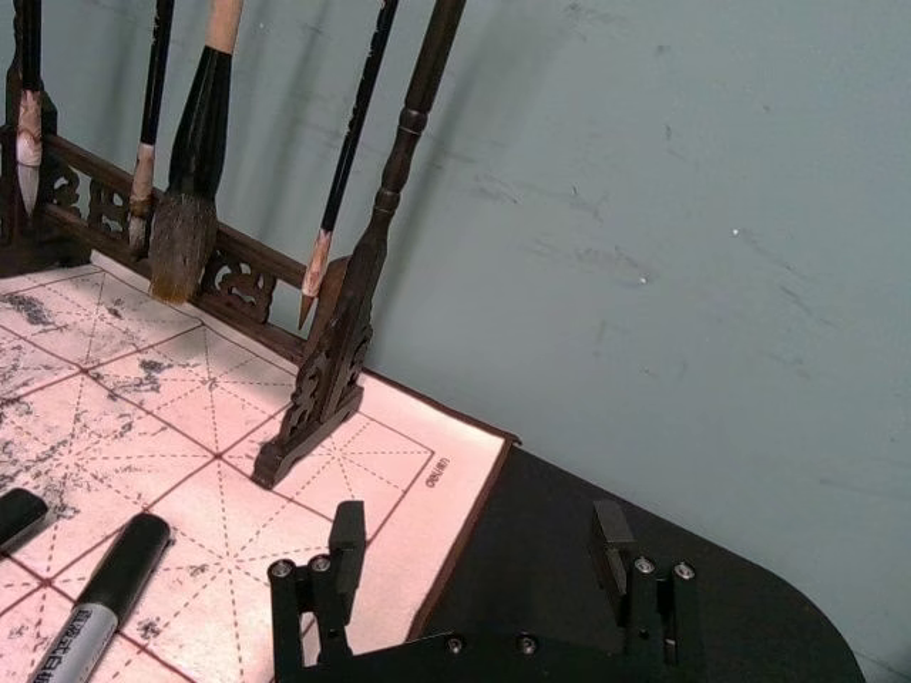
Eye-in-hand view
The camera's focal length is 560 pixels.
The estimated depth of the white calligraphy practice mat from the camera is 32.3 centimetres.
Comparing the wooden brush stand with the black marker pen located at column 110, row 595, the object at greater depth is the wooden brush stand.
